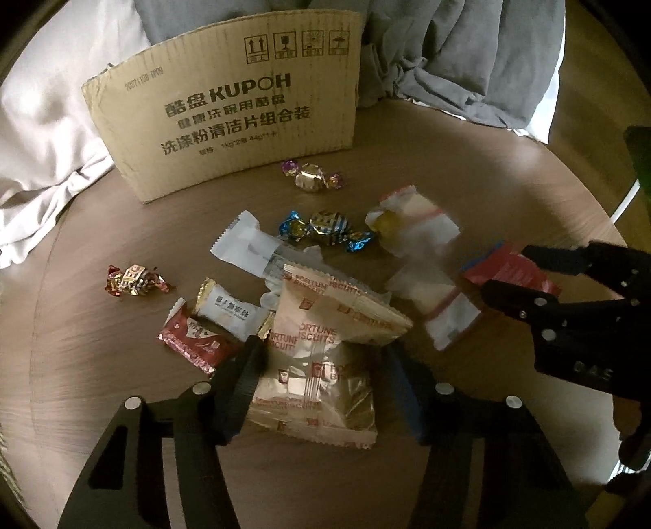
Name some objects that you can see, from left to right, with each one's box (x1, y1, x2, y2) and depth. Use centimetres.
1. white candy packet: [194, 278, 270, 342], 13.5 cm
2. clear plastic wrapper: [248, 264, 412, 448], 10.2 cm
3. clear plastic wrapper: [366, 185, 460, 257], 17.4 cm

